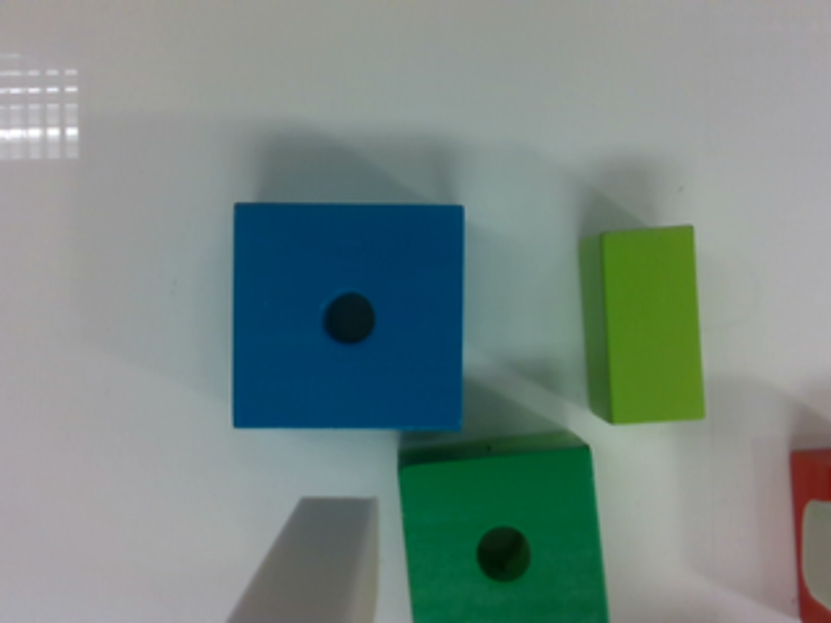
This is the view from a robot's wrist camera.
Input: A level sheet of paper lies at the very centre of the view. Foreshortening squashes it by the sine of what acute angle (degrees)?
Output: approximately 88°
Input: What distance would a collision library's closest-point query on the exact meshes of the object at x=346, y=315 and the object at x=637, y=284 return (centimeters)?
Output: approximately 4.0 centimeters
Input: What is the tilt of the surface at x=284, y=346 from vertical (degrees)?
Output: approximately 89°
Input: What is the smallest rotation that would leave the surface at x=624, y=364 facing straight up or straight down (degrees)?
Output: approximately 1°
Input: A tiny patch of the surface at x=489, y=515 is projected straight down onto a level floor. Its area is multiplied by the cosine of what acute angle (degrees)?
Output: approximately 3°
